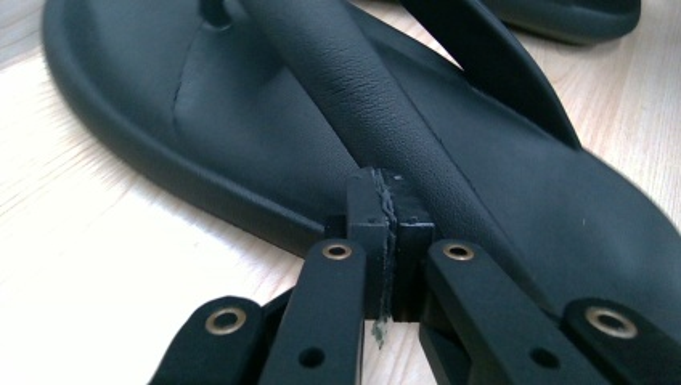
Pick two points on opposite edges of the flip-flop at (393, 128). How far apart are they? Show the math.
True size ≈ 27.1 cm
Endpoints: (45, 46), (629, 185)
Size in the image = √((629 - 45)² + (185 - 46)²) = 600 px
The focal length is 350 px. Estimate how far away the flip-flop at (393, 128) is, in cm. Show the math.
Distance from the camera = focal length × true size / size in the image = 350 × 27.1 / 600 = 15.8 cm
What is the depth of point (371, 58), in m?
0.099
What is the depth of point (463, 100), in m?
0.183
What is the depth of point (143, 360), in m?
0.107
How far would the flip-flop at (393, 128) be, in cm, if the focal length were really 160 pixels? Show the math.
Distance from the camera = focal length × true size / size in the image = 160 × 27.1 / 600 = 7.2 cm
